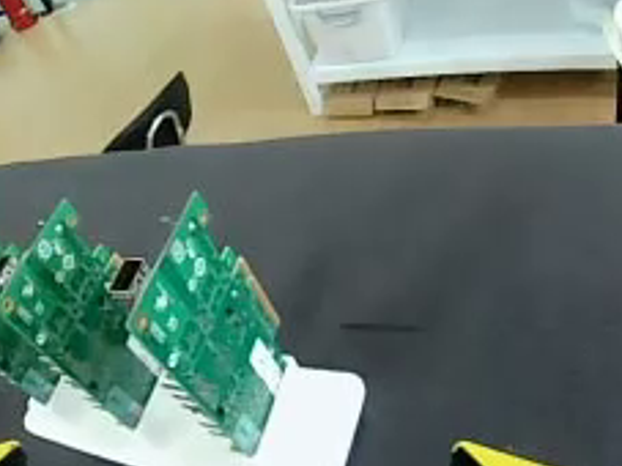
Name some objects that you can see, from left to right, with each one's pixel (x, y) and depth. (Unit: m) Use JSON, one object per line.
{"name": "black chair", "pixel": [165, 121], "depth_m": 1.067}
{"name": "green circuit board", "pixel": [201, 313], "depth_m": 0.229}

